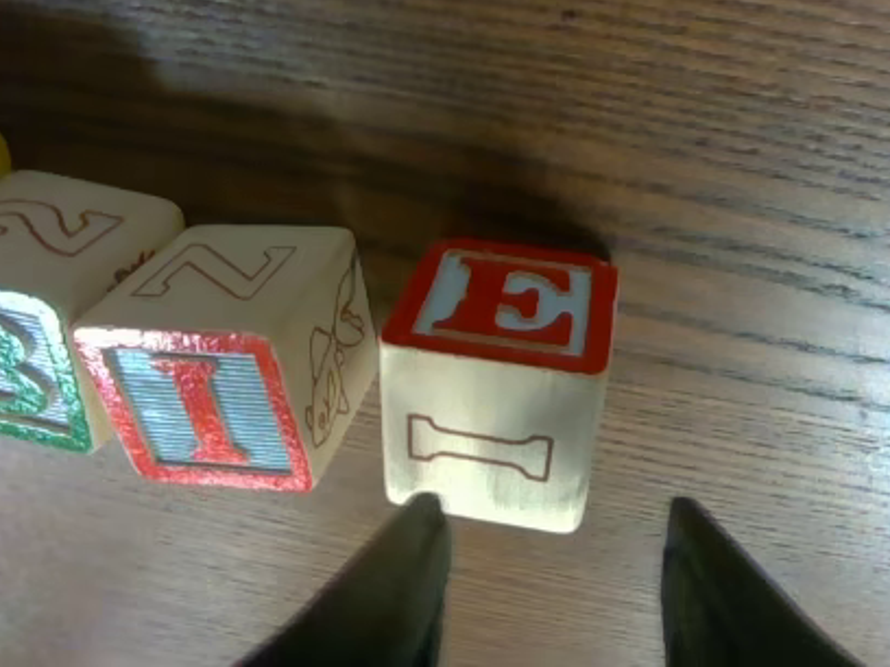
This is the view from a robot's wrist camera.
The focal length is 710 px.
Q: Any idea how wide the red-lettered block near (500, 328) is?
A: approx. 29 mm
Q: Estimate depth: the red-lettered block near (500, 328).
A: approx. 95 mm
